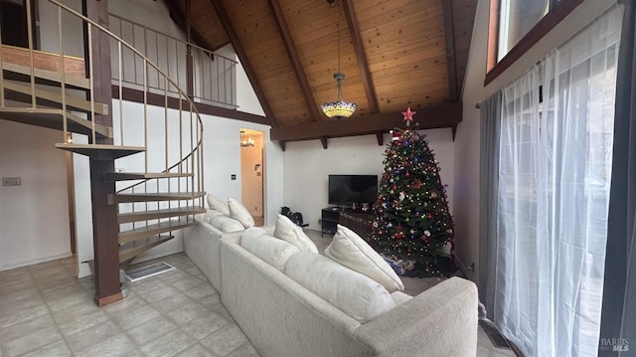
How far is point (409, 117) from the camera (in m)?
3.375
